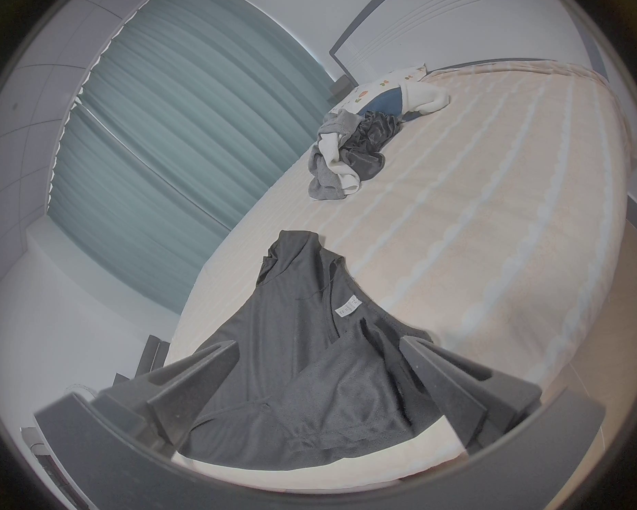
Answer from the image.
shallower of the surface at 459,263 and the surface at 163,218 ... surface at 459,263
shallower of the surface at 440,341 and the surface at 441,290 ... surface at 440,341
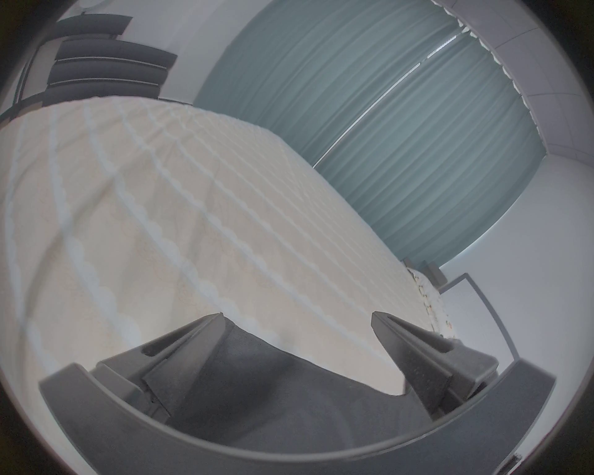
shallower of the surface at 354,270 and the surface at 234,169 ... surface at 234,169
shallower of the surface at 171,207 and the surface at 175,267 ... surface at 175,267
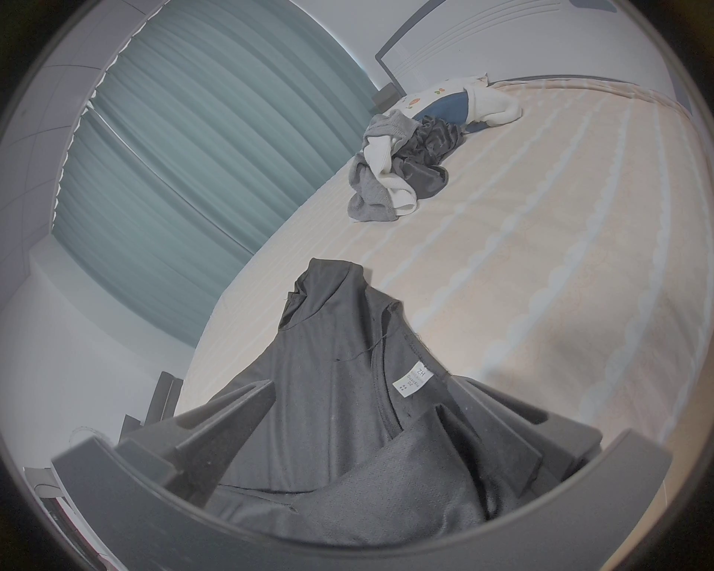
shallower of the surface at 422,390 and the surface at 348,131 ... surface at 422,390
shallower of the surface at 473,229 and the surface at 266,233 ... surface at 473,229
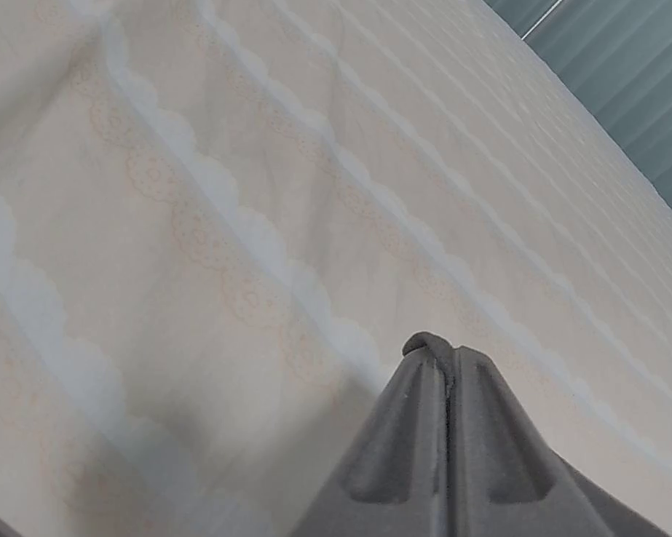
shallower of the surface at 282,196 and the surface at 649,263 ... surface at 282,196
